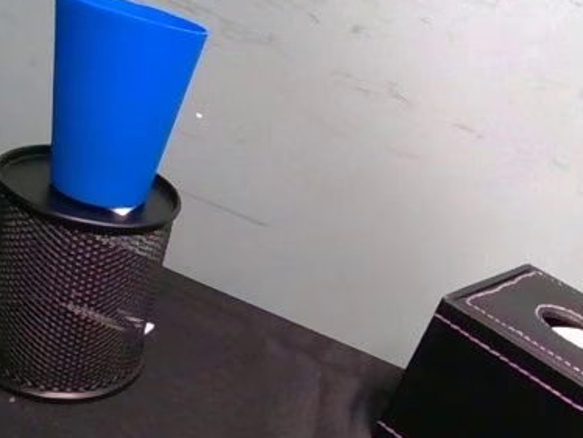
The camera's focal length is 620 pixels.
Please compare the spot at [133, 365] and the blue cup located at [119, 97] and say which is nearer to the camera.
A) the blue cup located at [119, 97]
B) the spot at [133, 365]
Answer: A)
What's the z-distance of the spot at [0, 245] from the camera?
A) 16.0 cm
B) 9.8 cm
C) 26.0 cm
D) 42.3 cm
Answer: C)
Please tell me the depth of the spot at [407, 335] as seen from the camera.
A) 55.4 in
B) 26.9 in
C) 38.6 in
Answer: B)
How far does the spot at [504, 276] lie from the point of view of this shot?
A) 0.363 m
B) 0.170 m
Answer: A)
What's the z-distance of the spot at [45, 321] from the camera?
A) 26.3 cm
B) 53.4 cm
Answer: A)
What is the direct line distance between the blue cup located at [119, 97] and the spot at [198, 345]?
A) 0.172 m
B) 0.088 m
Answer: A)
